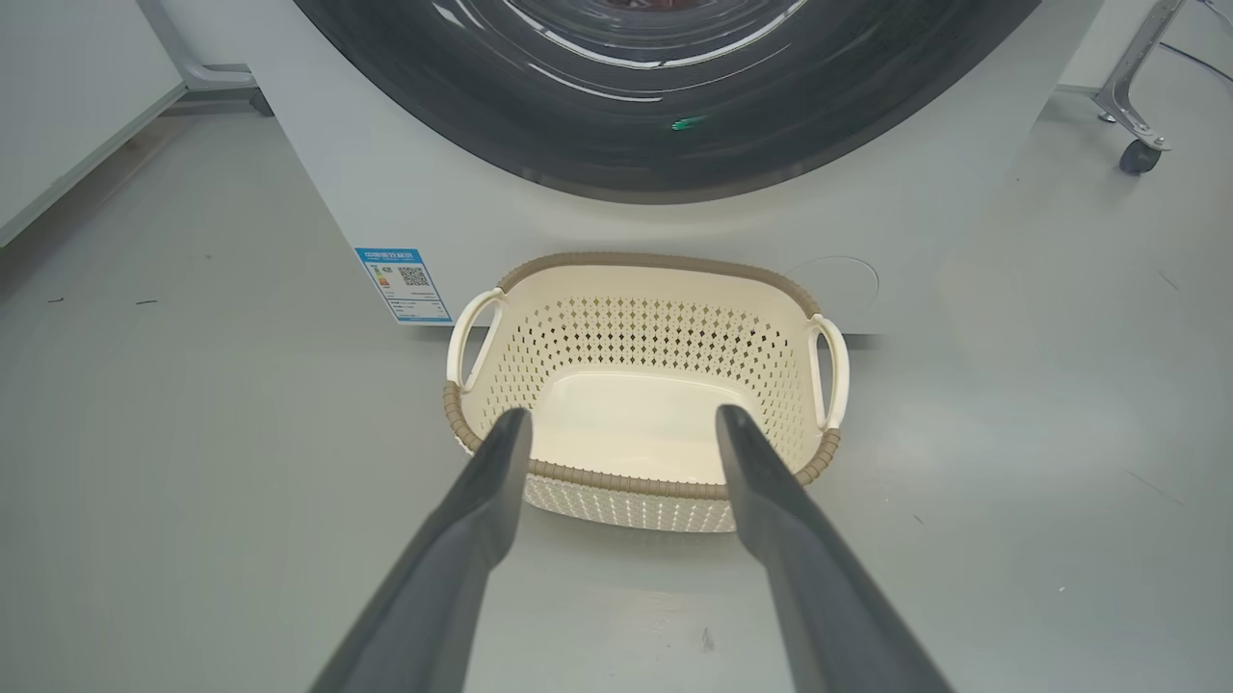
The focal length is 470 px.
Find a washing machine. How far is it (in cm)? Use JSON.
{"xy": [781, 136], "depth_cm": 31.6}
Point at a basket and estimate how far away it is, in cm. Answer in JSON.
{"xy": [636, 340], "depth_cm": 50.6}
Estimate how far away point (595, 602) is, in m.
0.39
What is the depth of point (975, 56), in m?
0.27
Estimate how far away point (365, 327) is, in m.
0.60
